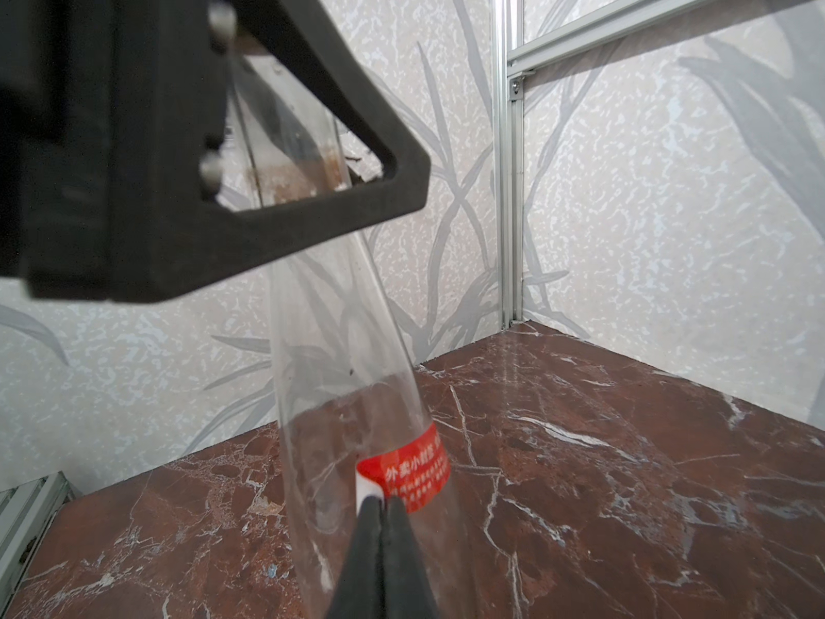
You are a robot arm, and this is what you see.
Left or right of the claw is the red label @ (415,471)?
right
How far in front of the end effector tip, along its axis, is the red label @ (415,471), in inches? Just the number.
0.6
